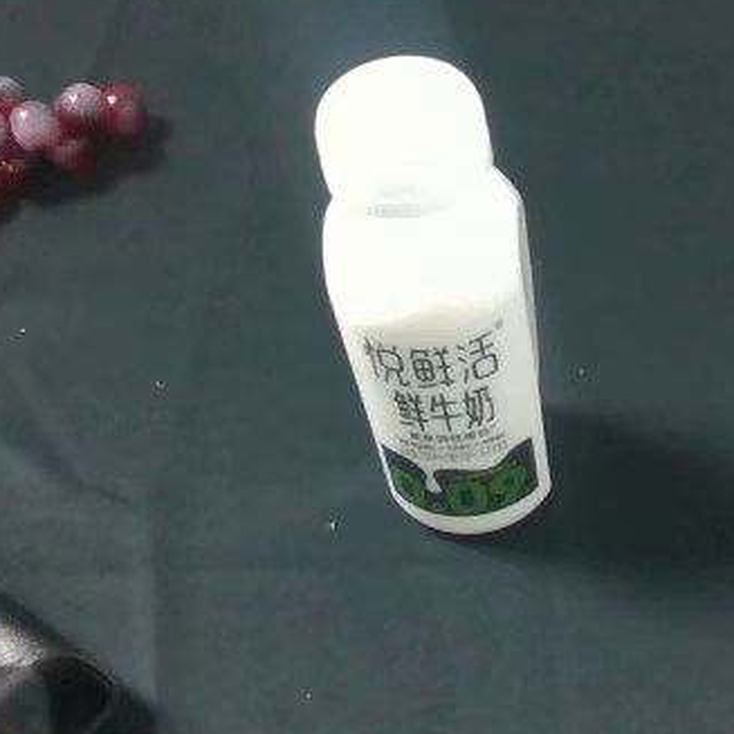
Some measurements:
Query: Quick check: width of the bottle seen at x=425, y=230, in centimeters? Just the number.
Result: 5.2
